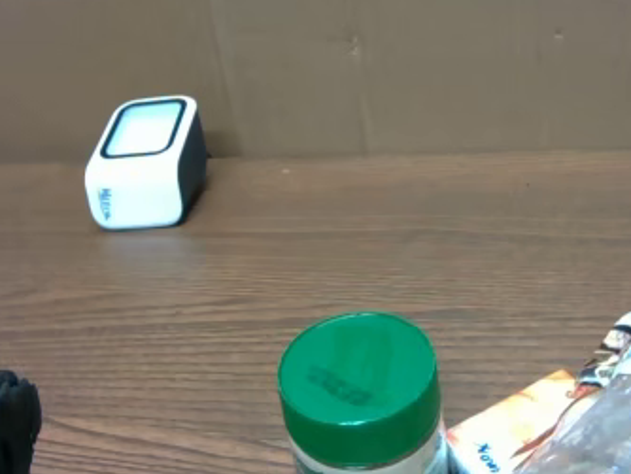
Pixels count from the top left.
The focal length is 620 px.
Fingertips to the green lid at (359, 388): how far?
15.3 cm
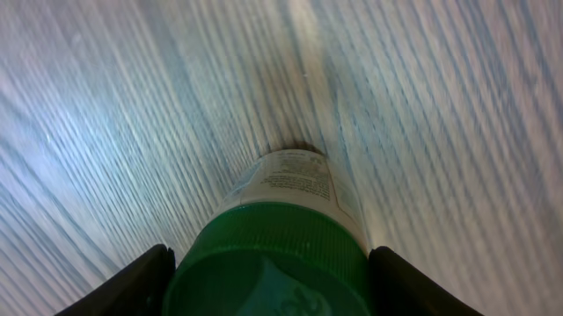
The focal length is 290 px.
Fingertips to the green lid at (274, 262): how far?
2.8 cm
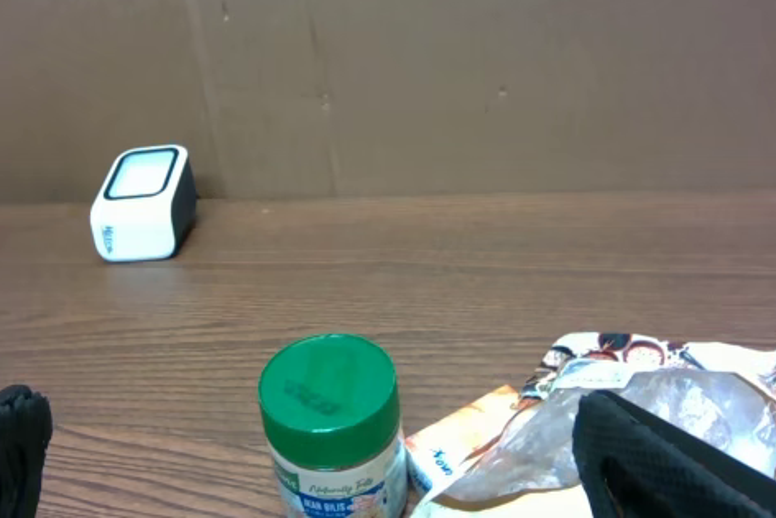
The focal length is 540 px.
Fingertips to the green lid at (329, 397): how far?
15.3 cm
